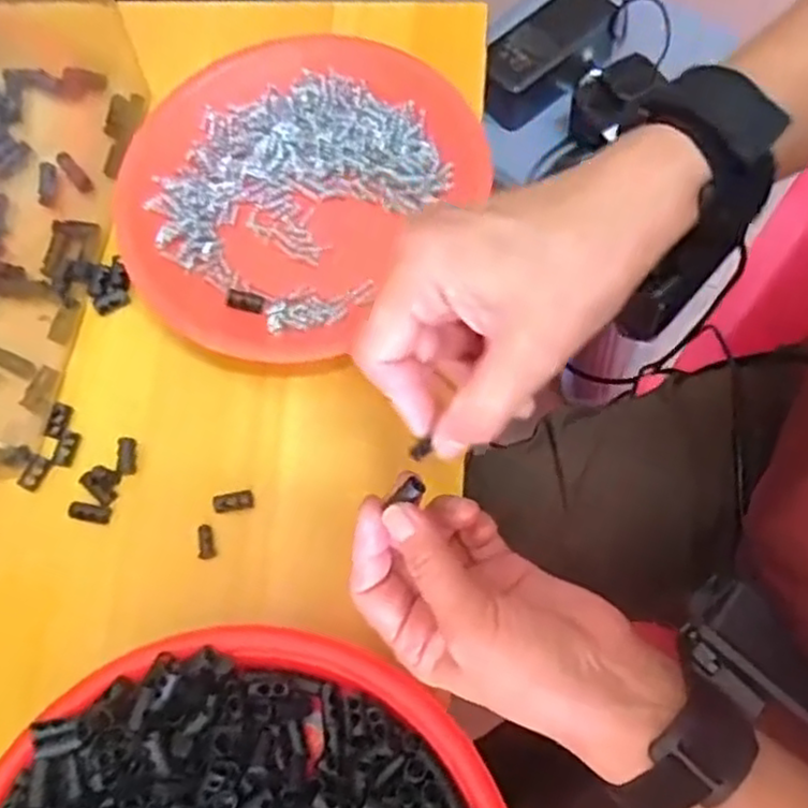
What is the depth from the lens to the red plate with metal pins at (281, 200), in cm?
40.2
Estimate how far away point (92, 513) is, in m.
0.366
